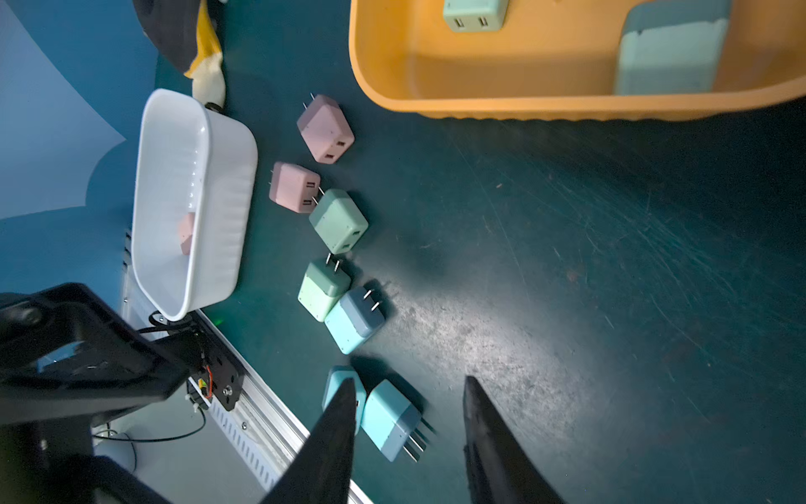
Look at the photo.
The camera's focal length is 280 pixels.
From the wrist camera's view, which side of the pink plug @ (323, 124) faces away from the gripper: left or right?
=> left
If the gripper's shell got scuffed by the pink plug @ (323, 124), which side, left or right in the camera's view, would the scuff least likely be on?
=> right
